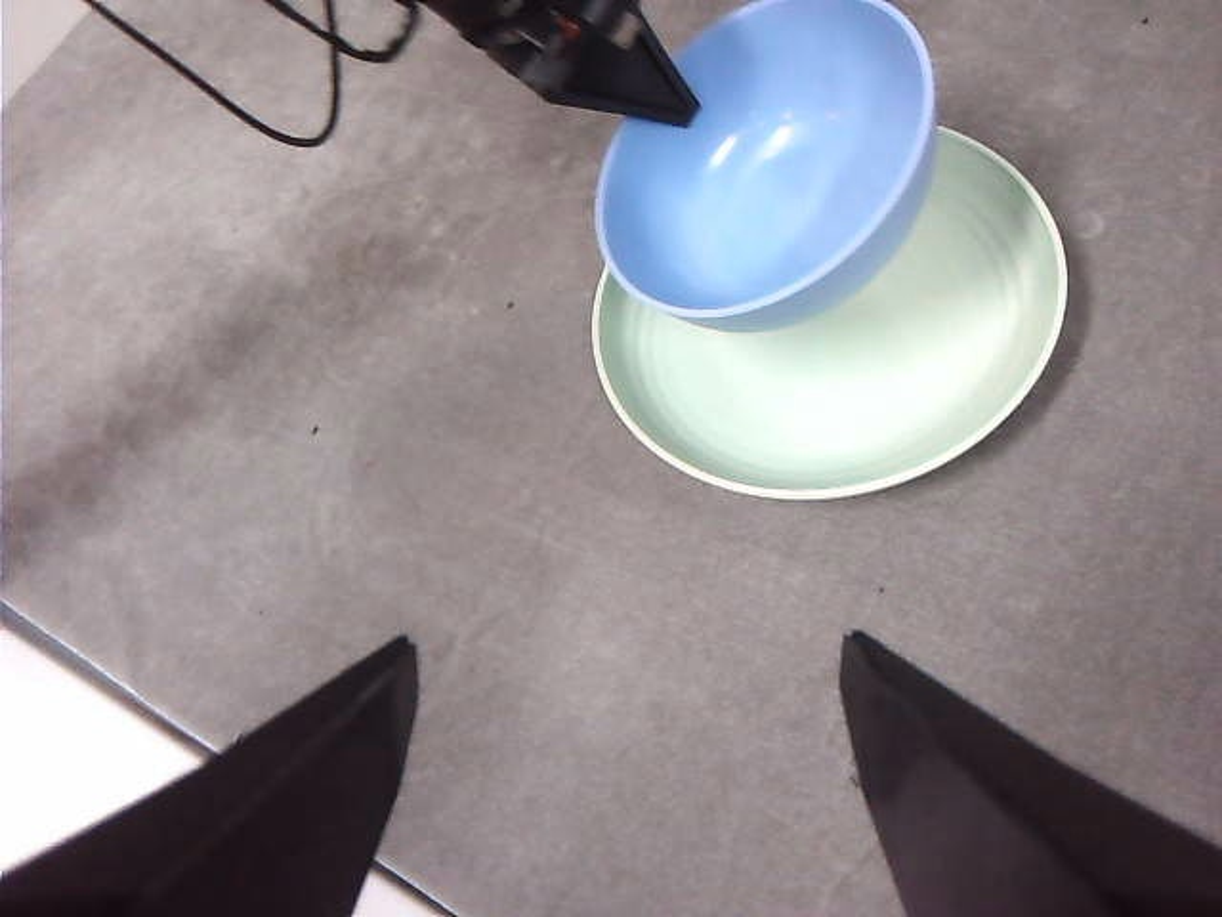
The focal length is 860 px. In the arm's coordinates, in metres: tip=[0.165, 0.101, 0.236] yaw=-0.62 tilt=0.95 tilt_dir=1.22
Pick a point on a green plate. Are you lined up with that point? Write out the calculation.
Green plate: at (860, 365)
Spot straight below the gripper: (832, 843)
Gap right in the picture ≈ 0.034 m
Gap up in the picture ≈ 0.190 m
Picture right, in the arm's axes = (cos(yaw), sin(yaw)) = (cos(-0.62), sin(-0.62)) = (0.814, -0.581)
Picture up, in the arm's axes = (-sin(yaw), cos(yaw)) = (0.581, 0.814)
Move = gap right × picture right + gap up × picture up = 0.034 × (0.814, -0.581) + 0.190 × (0.581, 0.814) = (0.138, 0.135) m
New position = tip + move = (0.165, 0.101) + (0.138, 0.135) = (0.303, 0.236) m
Length of the move = √(0.138² + 0.135²) = 0.193 m
Lined up (within 0.02 m)? 0.193 ≥ 0.02, so no
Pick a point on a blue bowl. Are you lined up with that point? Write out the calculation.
Blue bowl: at (774, 161)
Spot straight below the gripper: (832, 843)
Gap right in the picture ≈ 0.011 m (as if seen from straight overhead; perspective puts the point's pixel left of the landing spot)
Gap up in the picture ≈ 0.273 m
Picture right, in the arm's axes = (cos(yaw), sin(yaw)) = (cos(-0.62), sin(-0.62)) = (0.814, -0.581)
Picture up, in the arm's axes = (-sin(yaw), cos(yaw)) = (0.581, 0.814)
Move = gap right × picture right + gap up × picture up = 0.011 × (0.814, -0.581) + 0.273 × (0.581, 0.814) = (0.168, 0.216) m
New position = tip + move = (0.165, 0.101) + (0.168, 0.216) = (0.333, 0.317) m
Length of the move = √(0.168² + 0.216²) = 0.274 m
Lined up (within 0.02 m)? 0.274 ≥ 0.02, so no
